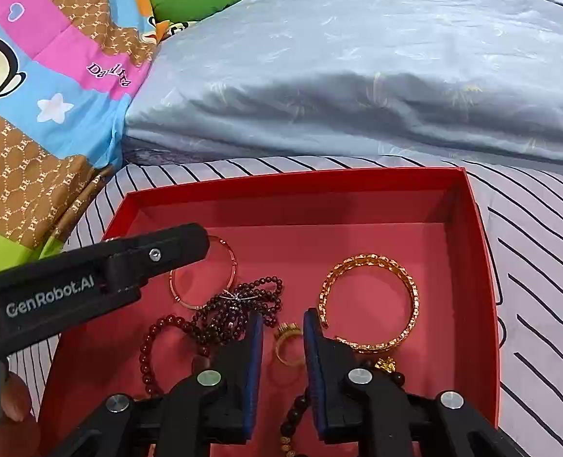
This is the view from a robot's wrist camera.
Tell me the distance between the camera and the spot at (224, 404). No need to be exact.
approximately 68 mm
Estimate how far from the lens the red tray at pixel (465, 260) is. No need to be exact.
approximately 134 mm
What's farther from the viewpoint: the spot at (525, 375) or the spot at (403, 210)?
the spot at (403, 210)
